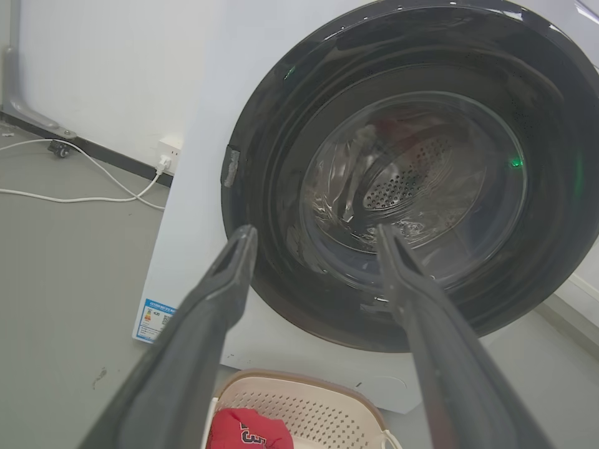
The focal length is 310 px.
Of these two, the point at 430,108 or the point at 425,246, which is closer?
the point at 430,108

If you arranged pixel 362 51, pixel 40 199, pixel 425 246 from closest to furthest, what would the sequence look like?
pixel 362 51 → pixel 425 246 → pixel 40 199

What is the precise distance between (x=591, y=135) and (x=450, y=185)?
0.180 m

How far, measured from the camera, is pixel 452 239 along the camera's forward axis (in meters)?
0.487

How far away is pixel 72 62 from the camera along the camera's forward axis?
3.063 feet

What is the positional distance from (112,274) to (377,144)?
69.1 centimetres

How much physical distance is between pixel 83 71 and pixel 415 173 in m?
1.050

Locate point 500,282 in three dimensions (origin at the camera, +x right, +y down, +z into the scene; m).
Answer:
(0.308, 0.090, 0.444)

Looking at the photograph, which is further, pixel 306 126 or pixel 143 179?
pixel 143 179

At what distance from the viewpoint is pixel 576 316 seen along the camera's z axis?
4.505 ft

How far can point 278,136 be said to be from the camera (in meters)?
0.367

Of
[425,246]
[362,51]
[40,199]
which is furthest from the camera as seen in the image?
[40,199]

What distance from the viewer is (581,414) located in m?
0.957

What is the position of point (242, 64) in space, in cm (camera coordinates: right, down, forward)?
(-6.5, -18.3, 34.8)

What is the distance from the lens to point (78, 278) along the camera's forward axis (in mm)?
716

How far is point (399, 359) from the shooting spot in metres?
0.601

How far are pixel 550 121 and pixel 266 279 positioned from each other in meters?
0.426

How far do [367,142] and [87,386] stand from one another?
0.628m

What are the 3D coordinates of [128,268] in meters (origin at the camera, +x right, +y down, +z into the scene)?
(-0.425, 0.109, 0.793)

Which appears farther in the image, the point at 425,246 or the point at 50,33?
the point at 50,33

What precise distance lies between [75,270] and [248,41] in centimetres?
67.6

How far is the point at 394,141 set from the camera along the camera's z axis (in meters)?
0.424

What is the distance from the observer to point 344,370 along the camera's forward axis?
629 mm
